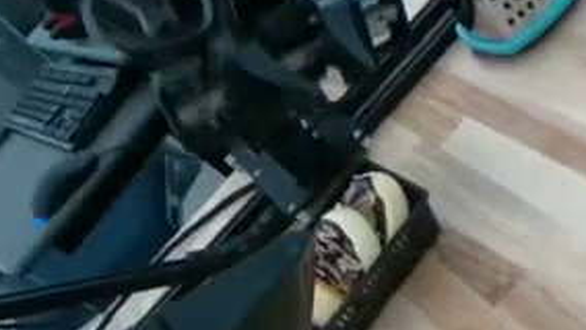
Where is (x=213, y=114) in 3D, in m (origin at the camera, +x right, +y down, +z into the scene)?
(-0.049, -0.033, 0.454)

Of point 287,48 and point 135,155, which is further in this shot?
point 135,155

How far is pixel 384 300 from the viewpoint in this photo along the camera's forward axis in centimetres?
59.3

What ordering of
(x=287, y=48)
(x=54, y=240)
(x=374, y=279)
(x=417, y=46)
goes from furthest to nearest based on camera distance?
(x=54, y=240), (x=417, y=46), (x=374, y=279), (x=287, y=48)

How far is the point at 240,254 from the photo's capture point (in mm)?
758

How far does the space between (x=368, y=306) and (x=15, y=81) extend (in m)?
1.478

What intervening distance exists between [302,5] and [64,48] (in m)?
0.967

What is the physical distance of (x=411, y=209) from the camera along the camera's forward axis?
1.938 feet

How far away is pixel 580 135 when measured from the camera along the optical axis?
1.828ft

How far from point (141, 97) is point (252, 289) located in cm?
108.6

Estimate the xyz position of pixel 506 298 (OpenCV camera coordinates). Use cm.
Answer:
(17.0, 10.6, 51.6)

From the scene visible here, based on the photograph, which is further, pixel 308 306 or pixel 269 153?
pixel 269 153

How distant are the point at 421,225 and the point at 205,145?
0.224m

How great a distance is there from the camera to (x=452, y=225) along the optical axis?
1.967 ft

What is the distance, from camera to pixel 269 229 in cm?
76.3

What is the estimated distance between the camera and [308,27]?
0.465 meters

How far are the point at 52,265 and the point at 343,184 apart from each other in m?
0.554

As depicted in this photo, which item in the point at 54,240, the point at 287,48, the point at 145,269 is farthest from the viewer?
the point at 54,240

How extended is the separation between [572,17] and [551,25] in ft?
0.081

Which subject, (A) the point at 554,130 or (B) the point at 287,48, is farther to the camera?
(A) the point at 554,130

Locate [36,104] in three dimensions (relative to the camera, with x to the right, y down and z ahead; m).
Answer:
(-0.482, -0.118, 1.389)

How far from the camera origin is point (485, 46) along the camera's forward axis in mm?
677

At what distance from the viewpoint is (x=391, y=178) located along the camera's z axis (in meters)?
0.609
